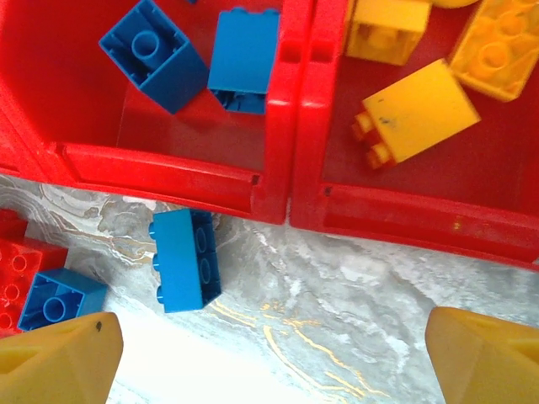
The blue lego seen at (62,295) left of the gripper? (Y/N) Y
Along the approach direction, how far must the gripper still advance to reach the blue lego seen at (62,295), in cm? 6.8 cm
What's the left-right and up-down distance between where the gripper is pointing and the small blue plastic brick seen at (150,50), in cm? left by 5.8 cm, up by 7.1 cm
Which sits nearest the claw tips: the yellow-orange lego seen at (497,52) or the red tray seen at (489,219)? the red tray
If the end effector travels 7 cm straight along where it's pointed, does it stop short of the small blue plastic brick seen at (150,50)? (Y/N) Y
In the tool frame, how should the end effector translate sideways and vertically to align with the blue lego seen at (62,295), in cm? left by 11.3 cm, down by 4.8 cm
